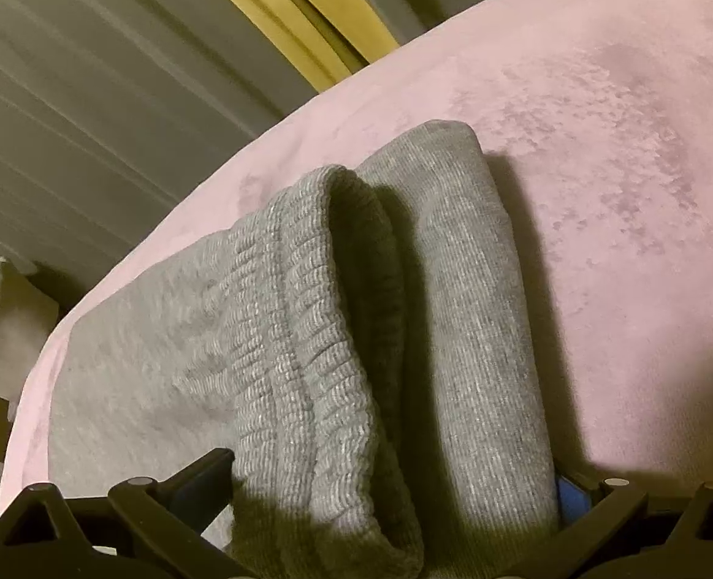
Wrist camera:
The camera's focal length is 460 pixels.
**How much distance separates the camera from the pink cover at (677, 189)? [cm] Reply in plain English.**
14.5 cm, roughly.

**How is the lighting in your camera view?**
The lighting is rather dim and warm, with soft shadows beside the fabric.

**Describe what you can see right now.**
A folded grey garment with a ribbed, gathered band lies on a soft pink surface, with dark gripper parts along the bottom edge and grey and yellow drapes behind.

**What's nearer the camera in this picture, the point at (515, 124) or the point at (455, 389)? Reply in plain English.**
Should be the point at (455, 389).

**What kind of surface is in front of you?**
It is a soft, pink, plush-looking fabric surface.

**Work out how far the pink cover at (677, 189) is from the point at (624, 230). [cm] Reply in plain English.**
It's about 3.1 cm.

